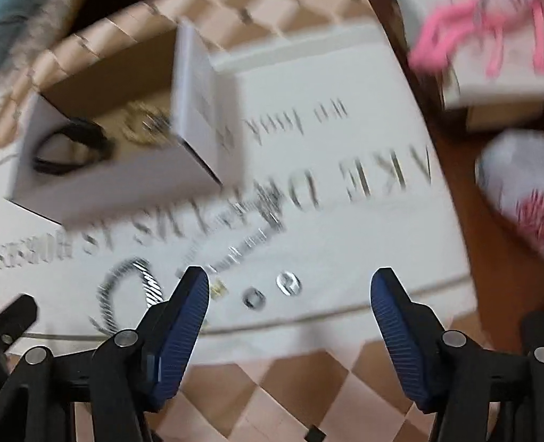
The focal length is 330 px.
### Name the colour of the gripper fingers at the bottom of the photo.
The gripper fingers are black.

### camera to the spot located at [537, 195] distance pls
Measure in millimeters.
433

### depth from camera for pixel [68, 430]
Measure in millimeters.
58

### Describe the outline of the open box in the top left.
Rectangular

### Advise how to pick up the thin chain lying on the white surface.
Gently, without tangling or pulling it

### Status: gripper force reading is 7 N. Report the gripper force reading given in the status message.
The gripper force reading is 7 N.

